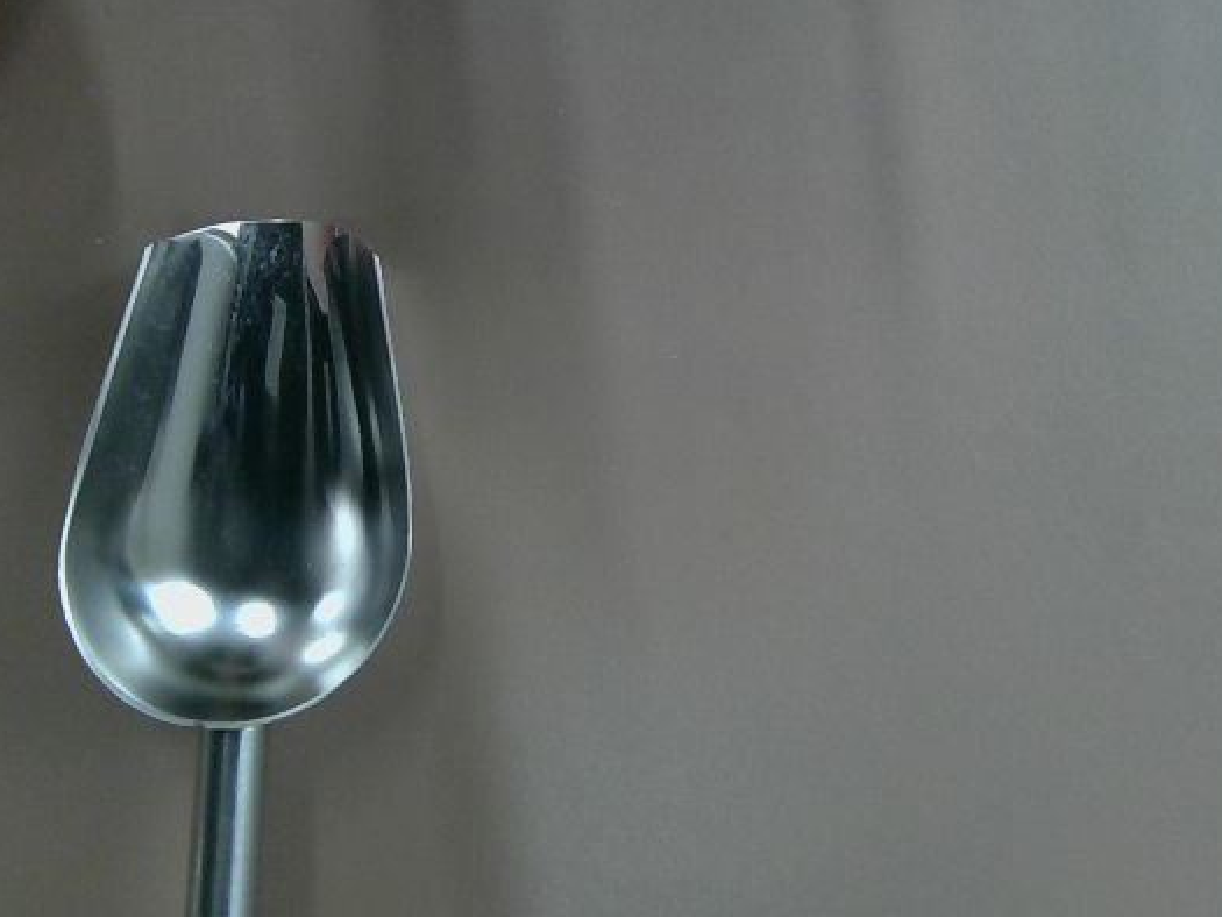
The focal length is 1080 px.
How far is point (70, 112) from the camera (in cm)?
33.5
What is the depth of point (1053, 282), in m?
0.336
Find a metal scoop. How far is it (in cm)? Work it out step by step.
Pixel: (236, 531)
Edges: (67, 522), (396, 604)
Apparent size = √((396 − 67)² + (604 − 522)²) = 339 px
Physical size ≈ 9.3 cm
Depth = focal length × physical size ÷ apparent size = 1080 × 9.3 ÷ 339 = 29.6 cm
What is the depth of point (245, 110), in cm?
33.5
